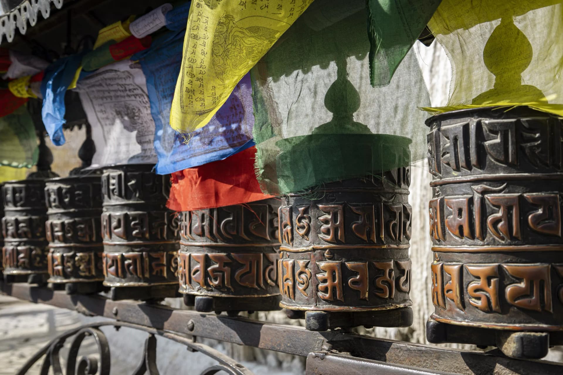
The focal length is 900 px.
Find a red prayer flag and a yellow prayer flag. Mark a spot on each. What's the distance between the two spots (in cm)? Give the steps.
Red prayer flag: pixel (216, 184), depth: about 161.4 cm
Yellow prayer flag: pixel (114, 32), depth: about 176.9 cm
Difference across the image: about 36.8 cm
Depth difference = 176.9 - 161.4 = 15.5 cm
Straight-line distance = sqrt(difference across the image^2 + depth difference^2) = sqrt(36.8^2 + 15.5^2) = 39.9 cm
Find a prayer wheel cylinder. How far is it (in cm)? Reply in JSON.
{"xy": [348, 253], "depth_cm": 139.8}
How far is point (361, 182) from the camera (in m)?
1.407
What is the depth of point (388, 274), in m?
1.411
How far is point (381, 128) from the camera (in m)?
1.393
